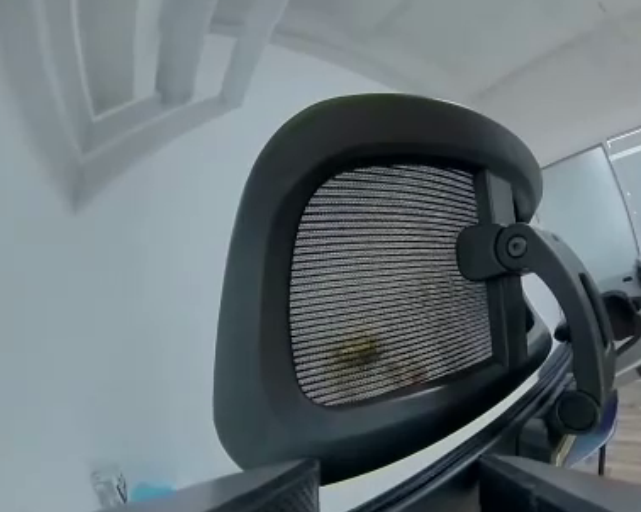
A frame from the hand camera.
the spot at pixel <282, 105> depth from viewpoint (m) = 1.029
the spot at pixel <370, 311> to the spot at pixel <507, 385> dist (m) = 0.079
sensor-to-spot at pixel <484, 402> distance (m) = 0.085
